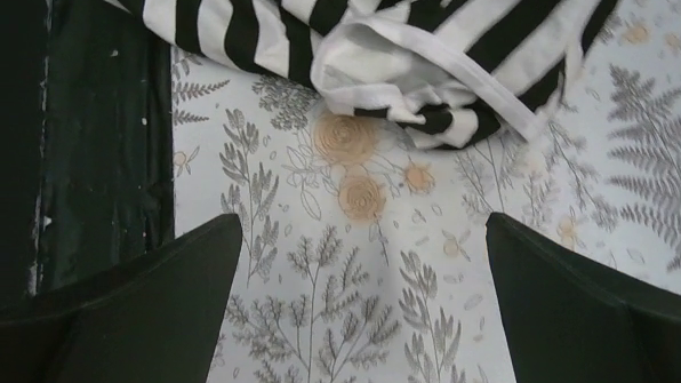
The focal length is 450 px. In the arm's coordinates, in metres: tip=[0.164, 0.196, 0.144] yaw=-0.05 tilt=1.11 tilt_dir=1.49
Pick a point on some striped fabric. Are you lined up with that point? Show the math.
Striped fabric: at (440, 12)
Where the gripper would land if lowered straight down: (350, 247)
Error right in the image ≈ 0.046 m
Error up in the image ≈ 0.120 m
Image right, in the arm's axes = (cos(yaw), sin(yaw)) = (cos(-0.05), sin(-0.05)) = (0.999, -0.050)
Image up, in the arm's axes = (-sin(yaw), cos(yaw)) = (0.050, 0.999)
Move = error right × image right + error up × image up = 0.046 × (0.999, -0.050) + 0.120 × (0.050, 0.999) = (0.052, 0.118) m
Target = tip + move = (0.164, 0.196) + (0.052, 0.118) = (0.216, 0.314) m
Length of the move = √(0.052² + 0.118²) = 0.129 m
Lined up (within 0.02 m)? 0.129 ≥ 0.02, so no
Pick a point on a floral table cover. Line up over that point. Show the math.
Floral table cover: at (361, 327)
Where the gripper would land if lowered straight down: (350, 247)
Error right in the image ≈ 0.007 m
Error up in the image ≈ -0.048 m
Image right, in the arm's axes = (cos(yaw), sin(yaw)) = (cos(-0.05), sin(-0.05)) = (0.999, -0.050)
Image up, in the arm's axes = (-sin(yaw), cos(yaw)) = (0.050, 0.999)
Move = error right × image right + error up × image up = 0.007 × (0.999, -0.050) + (-0.048) × (0.050, 0.999) = (0.005, -0.048) m
Target = tip + move = (0.164, 0.196) + (0.005, -0.048) = (0.169, 0.148) m
Length of the move = √(0.005² + (-0.048)²) = 0.048 m
Already lined up (within 0.02 m)? 0.048 ≥ 0.02, so no
